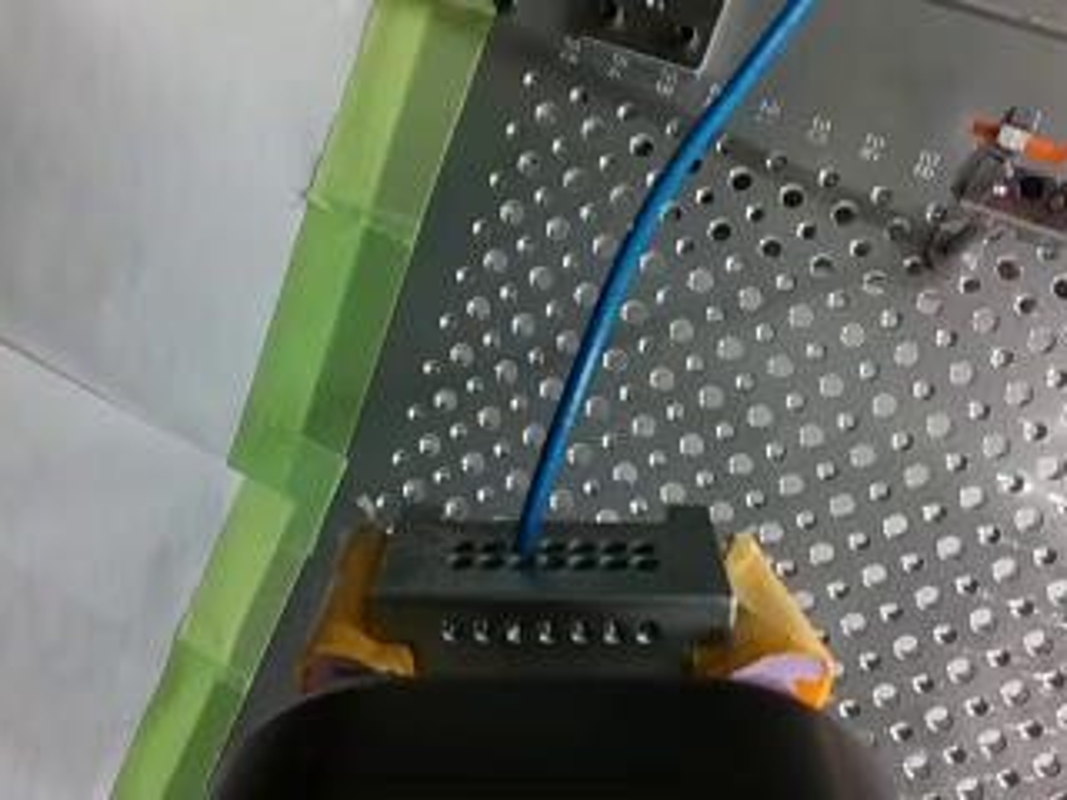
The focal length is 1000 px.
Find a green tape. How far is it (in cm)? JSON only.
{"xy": [421, 41], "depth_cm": 40.4}
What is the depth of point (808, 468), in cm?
37.8
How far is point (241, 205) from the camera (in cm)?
42.8
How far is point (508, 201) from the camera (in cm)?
40.0
